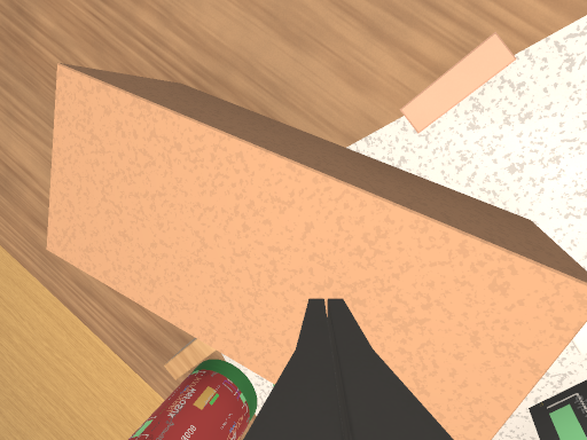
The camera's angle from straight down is 25 degrees.
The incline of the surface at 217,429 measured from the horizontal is 90 degrees.
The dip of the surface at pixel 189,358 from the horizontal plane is 0 degrees.
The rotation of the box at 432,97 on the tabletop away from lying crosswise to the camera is 40 degrees.
